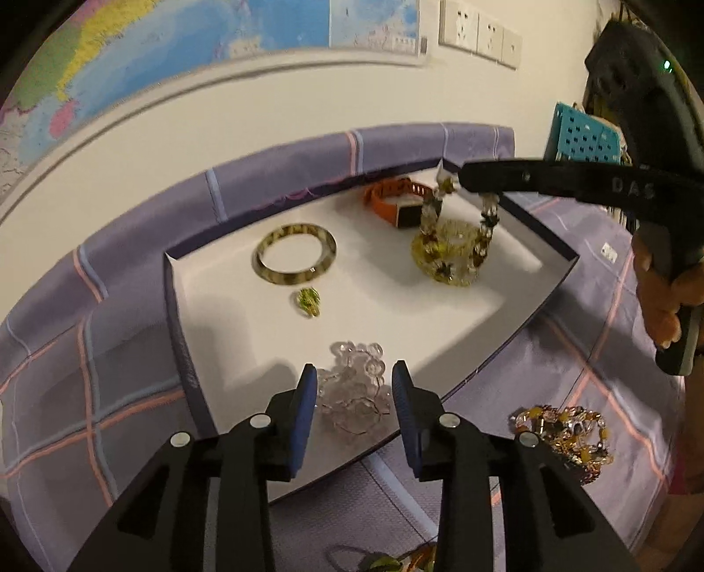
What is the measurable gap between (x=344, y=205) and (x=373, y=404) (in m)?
0.177

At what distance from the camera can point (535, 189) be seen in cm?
10.1

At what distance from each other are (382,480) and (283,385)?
0.075 m

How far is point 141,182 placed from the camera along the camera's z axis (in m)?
0.187

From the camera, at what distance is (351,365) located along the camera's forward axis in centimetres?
14.7

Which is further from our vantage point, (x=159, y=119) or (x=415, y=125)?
(x=415, y=125)

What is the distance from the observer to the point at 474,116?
1.196ft

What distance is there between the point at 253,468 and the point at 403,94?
406 millimetres

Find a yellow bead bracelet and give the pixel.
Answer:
[445,269]

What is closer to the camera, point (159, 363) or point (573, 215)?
point (159, 363)

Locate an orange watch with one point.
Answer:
(396, 203)

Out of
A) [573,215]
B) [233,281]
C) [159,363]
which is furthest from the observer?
[573,215]

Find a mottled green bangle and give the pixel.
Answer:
(260, 260)

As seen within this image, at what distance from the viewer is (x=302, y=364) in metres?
0.152

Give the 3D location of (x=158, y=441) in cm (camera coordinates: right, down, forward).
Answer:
(-11.6, 8.2, 11.4)

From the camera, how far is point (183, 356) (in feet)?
0.415

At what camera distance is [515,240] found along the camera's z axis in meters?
0.227

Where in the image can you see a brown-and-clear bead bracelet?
(429, 211)

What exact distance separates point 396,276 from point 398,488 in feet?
0.455

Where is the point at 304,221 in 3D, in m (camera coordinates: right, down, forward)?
(-0.041, -0.070, 0.221)

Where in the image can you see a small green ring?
(308, 302)

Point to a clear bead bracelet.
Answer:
(352, 392)

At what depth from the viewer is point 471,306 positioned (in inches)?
7.00
